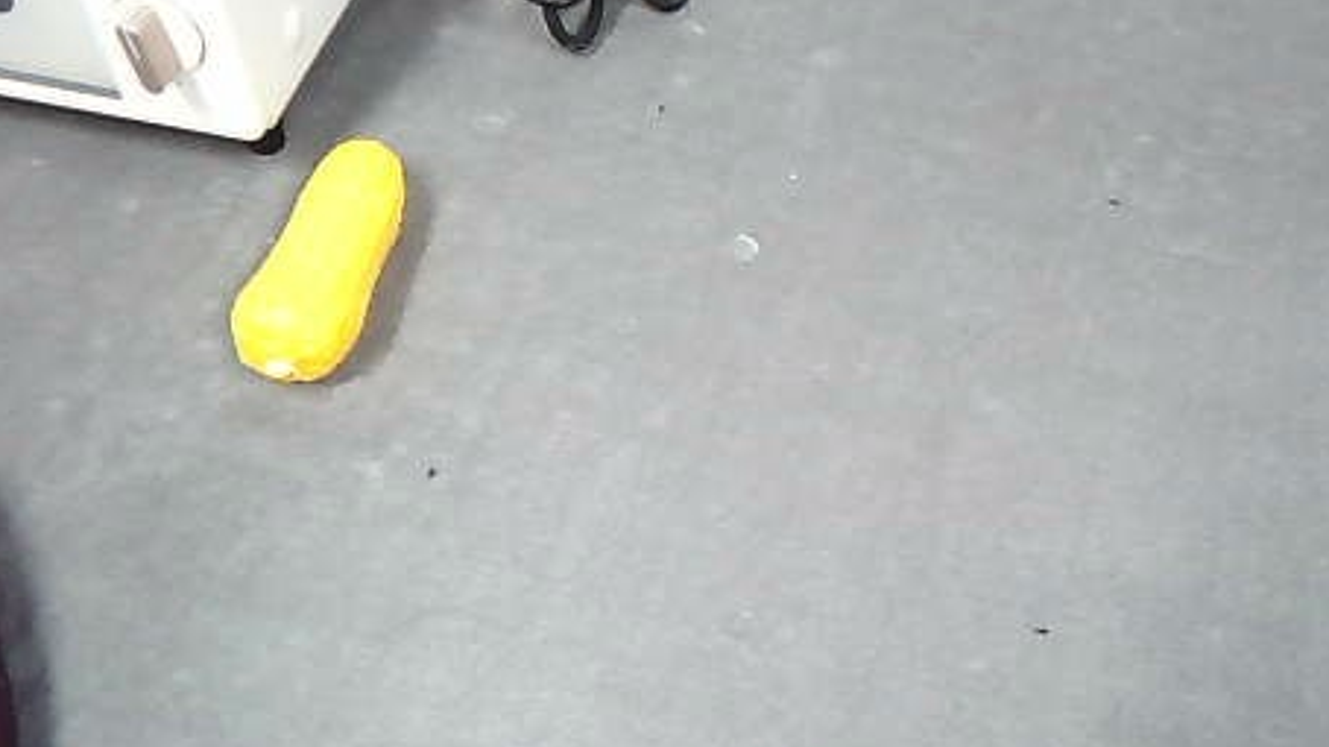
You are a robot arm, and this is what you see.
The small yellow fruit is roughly 4 cm across.
